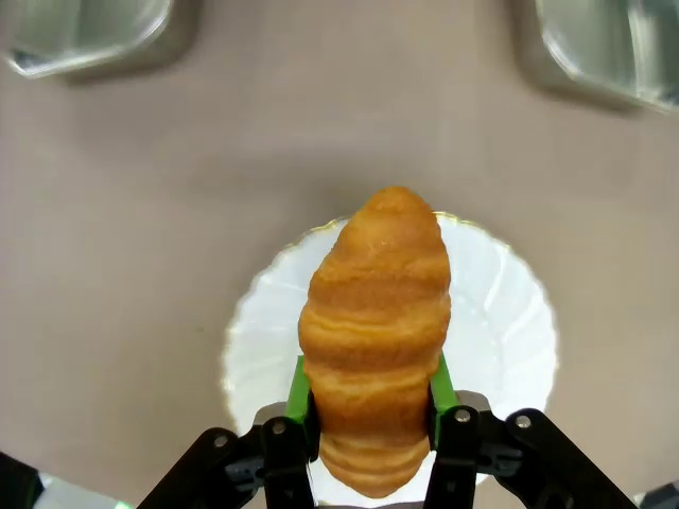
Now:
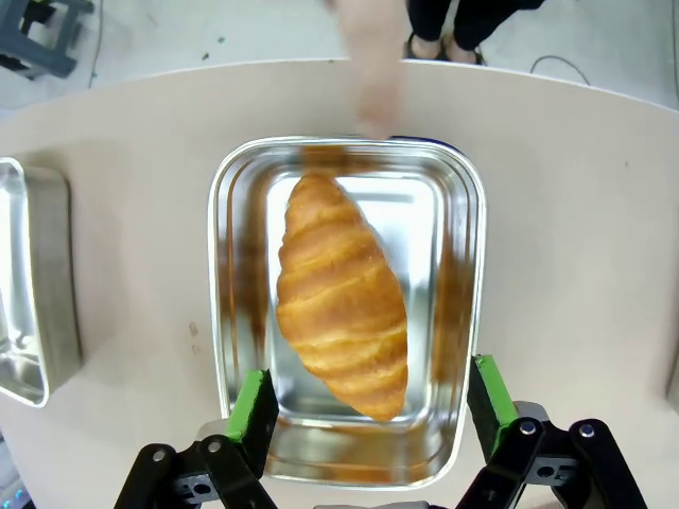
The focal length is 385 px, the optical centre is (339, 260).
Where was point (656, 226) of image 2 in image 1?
out of view
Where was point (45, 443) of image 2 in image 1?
out of view
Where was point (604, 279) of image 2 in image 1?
out of view
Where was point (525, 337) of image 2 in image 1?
out of view
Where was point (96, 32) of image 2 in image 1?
out of view
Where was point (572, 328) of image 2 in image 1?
out of view
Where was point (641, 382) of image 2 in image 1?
[466, 40]
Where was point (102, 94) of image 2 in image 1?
out of view
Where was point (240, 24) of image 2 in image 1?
out of view
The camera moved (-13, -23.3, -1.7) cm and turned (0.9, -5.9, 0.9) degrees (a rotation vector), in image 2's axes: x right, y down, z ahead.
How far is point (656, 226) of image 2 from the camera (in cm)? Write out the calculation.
Same point in image 1: out of view, so can't triangulate
Depth: about 20.1 cm
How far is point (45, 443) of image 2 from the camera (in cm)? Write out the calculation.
Same point in image 1: out of view, so can't triangulate
Depth: about 29.0 cm
